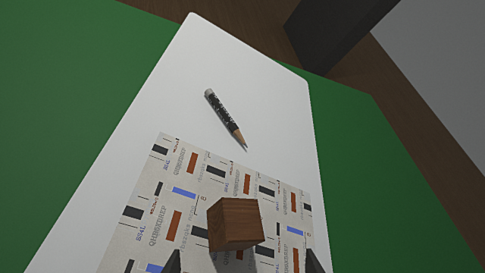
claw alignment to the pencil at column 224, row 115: Left by 0.8 inches, then up by 2.1 inches
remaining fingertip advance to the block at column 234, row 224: 1.8 inches
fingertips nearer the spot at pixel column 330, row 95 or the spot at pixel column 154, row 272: The spot at pixel column 154, row 272
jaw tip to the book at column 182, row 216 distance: 3.1 inches
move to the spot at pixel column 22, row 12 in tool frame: Left by 8.4 inches, then up by 6.2 inches, then forward by 5.7 inches
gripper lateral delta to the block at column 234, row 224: Left by 0.2 inches
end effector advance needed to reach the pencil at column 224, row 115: 6.8 inches
